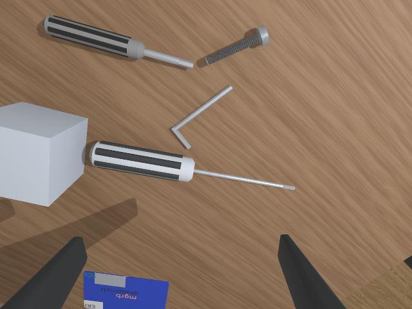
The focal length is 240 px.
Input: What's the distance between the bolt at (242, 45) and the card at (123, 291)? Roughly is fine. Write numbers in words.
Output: Two hundred fifty-eight millimetres
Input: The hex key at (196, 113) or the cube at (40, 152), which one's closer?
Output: The cube
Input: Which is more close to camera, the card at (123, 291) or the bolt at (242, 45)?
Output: The bolt
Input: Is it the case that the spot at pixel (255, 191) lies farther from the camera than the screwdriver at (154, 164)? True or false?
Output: True
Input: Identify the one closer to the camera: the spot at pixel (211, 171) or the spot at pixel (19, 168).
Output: The spot at pixel (19, 168)
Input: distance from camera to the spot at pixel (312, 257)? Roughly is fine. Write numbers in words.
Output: Two hundred thirty-four millimetres
